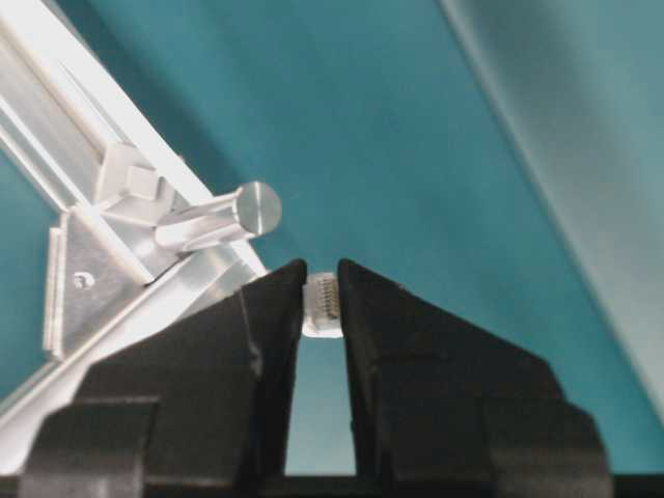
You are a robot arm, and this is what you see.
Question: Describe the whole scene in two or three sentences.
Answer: Two black gripper fingers reach in from the bottom and pinch a small whitish piece between their tips. To the left is a shiny silver metal frame with a bracket and a cylindrical post. The background is a plain teal surface, with a blurry grey-green band on the right.

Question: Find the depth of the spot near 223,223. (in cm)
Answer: Roughly 15.2 centimeters from the viewpoint.

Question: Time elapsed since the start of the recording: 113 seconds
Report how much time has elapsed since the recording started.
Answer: 113 seconds have elapsed since the recording started.

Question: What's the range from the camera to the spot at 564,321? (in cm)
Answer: That's 30.8 centimeters.

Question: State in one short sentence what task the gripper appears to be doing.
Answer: The gripper appears to be holding a small part near a metal frame, perhaps to place or insert it.

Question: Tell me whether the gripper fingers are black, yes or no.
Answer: Yes, they are black.

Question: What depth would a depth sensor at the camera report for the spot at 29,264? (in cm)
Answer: 19.4 centimeters or so.

